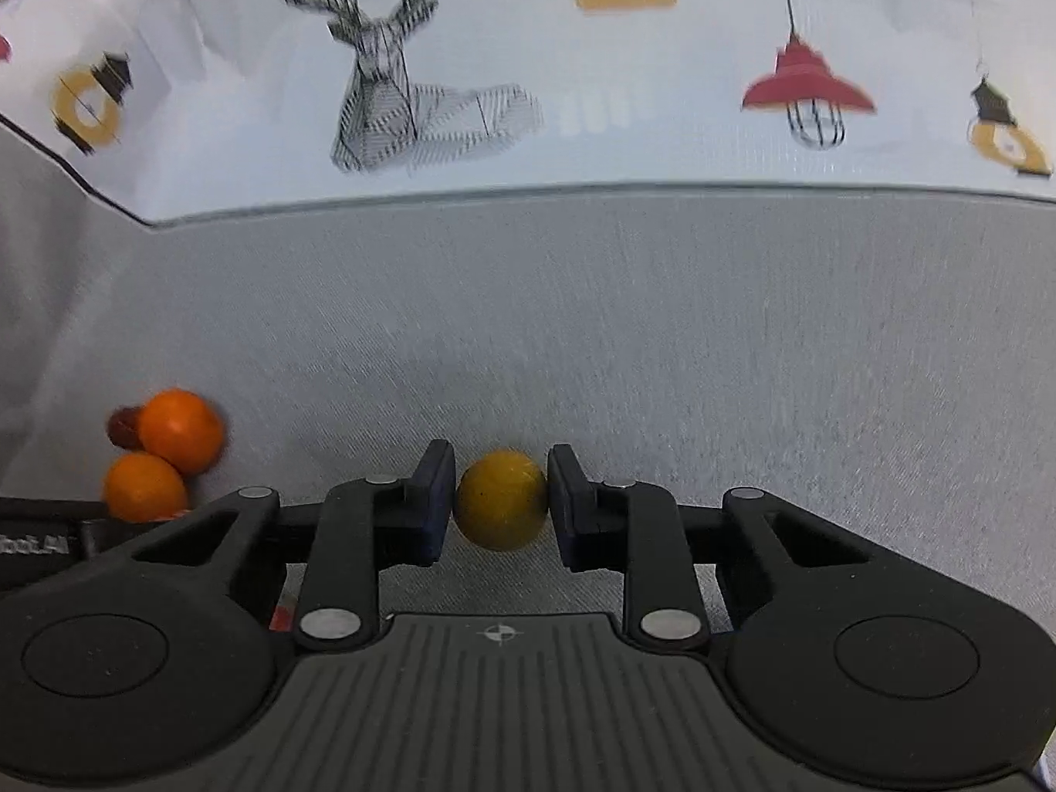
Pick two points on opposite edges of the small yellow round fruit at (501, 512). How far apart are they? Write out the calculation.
True span ≈ 2.4 cm
Endpoints: (501, 449), (501, 552)
Span in the image = 552 − 449 = 103 px
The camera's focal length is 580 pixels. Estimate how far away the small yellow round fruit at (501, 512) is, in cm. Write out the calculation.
Distance from the camera = focal length × true span ÷ span in the image = 580 × 2.4 ÷ 103 = 13.5 cm
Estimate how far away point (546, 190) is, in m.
0.282
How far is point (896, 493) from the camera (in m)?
0.162
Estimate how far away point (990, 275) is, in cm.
19.8
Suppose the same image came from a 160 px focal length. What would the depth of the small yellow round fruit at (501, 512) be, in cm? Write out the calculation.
Distance from the camera = focal length × true span ÷ span in the image = 160 × 2.4 ÷ 103 = 3.7 cm
